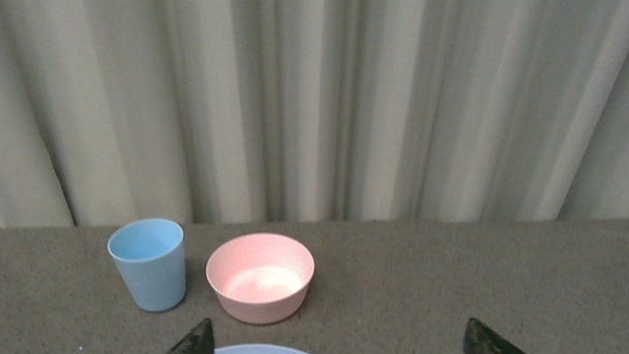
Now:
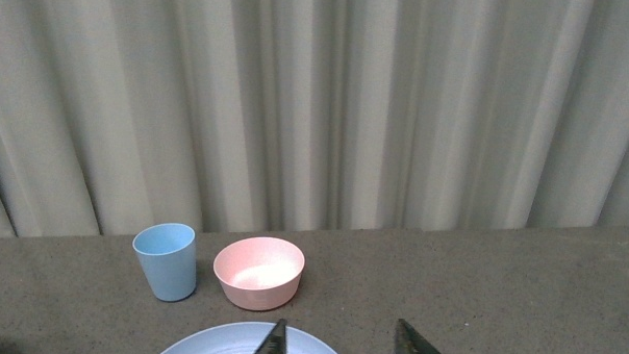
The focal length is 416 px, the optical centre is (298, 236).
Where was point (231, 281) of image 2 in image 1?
[227, 290]
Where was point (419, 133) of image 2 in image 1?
[443, 111]
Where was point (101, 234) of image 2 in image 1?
[75, 225]
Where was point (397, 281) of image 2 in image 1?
[419, 286]
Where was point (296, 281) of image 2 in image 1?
[304, 290]
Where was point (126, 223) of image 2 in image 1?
[104, 212]
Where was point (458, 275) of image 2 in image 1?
[489, 278]
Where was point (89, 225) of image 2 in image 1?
[60, 214]
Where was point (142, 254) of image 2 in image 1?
[119, 260]
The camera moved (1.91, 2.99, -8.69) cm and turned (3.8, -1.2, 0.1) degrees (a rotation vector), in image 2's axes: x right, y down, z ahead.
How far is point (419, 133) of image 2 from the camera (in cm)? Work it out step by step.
Match in image 1: (443, 111)
Lens distortion: small
Corrected for the turn = (443, 111) rotated by (-3.8, 1.2, -0.1) degrees = (450, 139)
Shift in x = 450 - 419 = 31 px
Pixels from centre = 450 - 298 = 152 px
Depth = (focal length * move right - pixels from centre * move ahead) / shift = (416 * 1.91 - 152 * (-8.69)) / 31 = (794.56 - (-1320.88)) / 31 = 2115.44 / 31 = 68.2 cm
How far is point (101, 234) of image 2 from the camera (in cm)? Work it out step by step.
Match in image 1: (75, 225)
Lens distortion: small
Corrected for the turn = (75, 225) rotated by (-3.8, 1.2, -0.1) degrees = (86, 253)
Shift in y = 253 - 234 = 19 px
Pixels from centre = 253 - 236 = 17 px
Depth = (focal length * move down - pixels from centre * move ahead) / shift = (416 * 2.99 - 17 * (-8.69)) / 19 = (1243.84 - (-147.73)) / 19 = 1391.57 / 19 = 73.2 cm
